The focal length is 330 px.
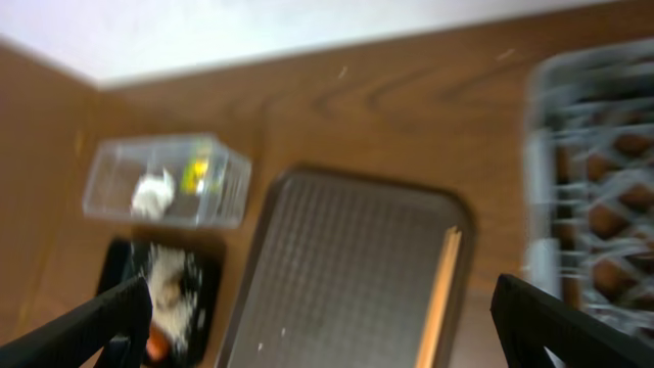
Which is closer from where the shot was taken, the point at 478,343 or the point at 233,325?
the point at 478,343

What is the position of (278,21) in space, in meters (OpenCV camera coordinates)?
(-0.072, -0.253, 0.520)

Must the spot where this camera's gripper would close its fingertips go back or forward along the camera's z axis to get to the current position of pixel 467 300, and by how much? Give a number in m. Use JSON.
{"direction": "forward", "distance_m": 0.272}

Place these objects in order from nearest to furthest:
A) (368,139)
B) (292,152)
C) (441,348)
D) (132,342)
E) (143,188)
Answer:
(132,342) → (441,348) → (368,139) → (292,152) → (143,188)

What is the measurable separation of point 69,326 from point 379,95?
1.513ft

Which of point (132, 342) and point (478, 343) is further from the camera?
point (478, 343)

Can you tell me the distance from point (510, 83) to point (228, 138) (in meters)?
0.45

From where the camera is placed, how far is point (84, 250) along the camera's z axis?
2.378ft

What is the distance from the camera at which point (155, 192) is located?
0.62 metres

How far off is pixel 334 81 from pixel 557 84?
0.30 m

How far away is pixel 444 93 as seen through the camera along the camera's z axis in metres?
0.43

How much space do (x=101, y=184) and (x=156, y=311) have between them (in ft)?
0.84

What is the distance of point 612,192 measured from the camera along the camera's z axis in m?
0.32

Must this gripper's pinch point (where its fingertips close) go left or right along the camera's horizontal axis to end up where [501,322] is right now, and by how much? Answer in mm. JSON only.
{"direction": "right", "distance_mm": 51}

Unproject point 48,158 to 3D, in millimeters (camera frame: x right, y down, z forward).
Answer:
(-682, -58, 813)

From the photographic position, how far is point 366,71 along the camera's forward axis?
498 mm

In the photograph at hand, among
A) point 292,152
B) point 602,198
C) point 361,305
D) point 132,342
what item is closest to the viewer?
point 132,342

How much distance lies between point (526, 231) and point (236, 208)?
39.7 centimetres

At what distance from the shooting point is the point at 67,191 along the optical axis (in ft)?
2.71

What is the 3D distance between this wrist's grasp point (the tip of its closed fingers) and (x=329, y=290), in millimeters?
364

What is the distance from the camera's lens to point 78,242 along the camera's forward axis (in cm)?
74.7

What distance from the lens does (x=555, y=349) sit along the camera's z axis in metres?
0.07

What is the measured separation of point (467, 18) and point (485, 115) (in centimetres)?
14.1

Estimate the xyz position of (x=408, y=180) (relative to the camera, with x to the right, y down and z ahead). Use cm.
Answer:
(10.9, -0.3, 42.9)

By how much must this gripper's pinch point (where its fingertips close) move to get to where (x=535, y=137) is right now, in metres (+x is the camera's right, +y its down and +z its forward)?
(0.186, -0.074, 0.194)

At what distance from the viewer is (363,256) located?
1.418 ft

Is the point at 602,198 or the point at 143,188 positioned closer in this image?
the point at 602,198
